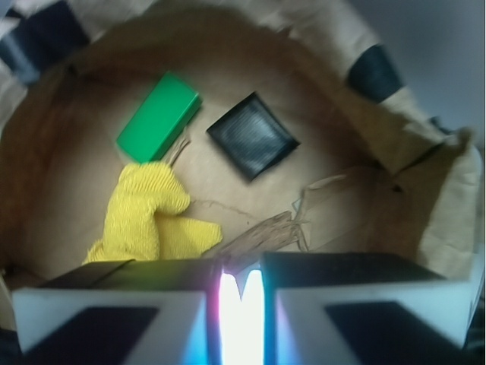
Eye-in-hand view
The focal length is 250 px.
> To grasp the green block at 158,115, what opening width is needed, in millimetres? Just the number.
32
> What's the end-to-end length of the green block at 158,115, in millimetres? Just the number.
62
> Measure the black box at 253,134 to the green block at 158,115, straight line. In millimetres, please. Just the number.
65
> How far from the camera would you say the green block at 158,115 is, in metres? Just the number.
0.168
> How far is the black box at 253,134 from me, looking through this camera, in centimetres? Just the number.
16.5
